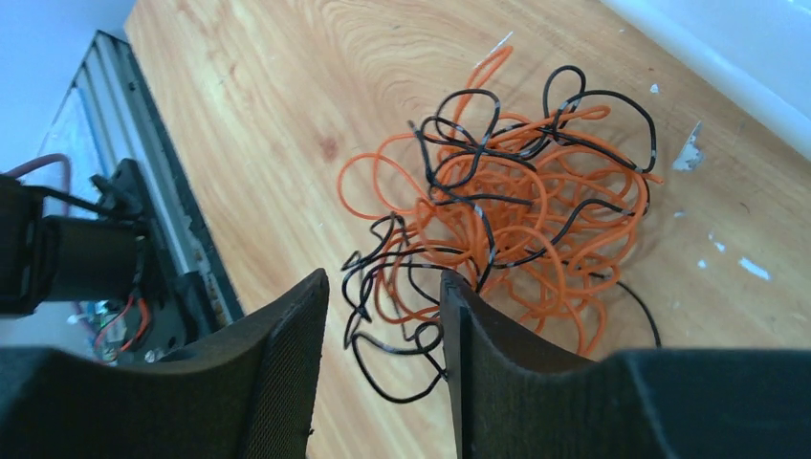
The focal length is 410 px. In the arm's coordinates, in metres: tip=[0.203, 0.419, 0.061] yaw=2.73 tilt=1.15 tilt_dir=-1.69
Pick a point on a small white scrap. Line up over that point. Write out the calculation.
Small white scrap: at (747, 265)
Going straight down, the gripper lands at: (445, 286)
Offset right in the image ≈ 0.108 m
Offset up in the image ≈ 0.002 m
Image right, in the arm's axes = (cos(yaw), sin(yaw)) = (cos(2.73), sin(2.73)) = (-0.916, 0.400)
Image up, in the arm's axes = (-sin(yaw), cos(yaw)) = (-0.400, -0.916)
Move = offset right × image right + offset up × image up = 0.108 × (-0.916, 0.400) + 0.002 × (-0.400, -0.916) = (-0.100, 0.041) m
New position = tip + move = (0.203, 0.419) + (-0.100, 0.041) = (0.103, 0.460) m
Length of the move = √((-0.100)² + 0.041²) = 0.108 m
Already lined up (within 0.02 m)? 0.108 ≥ 0.02, so no
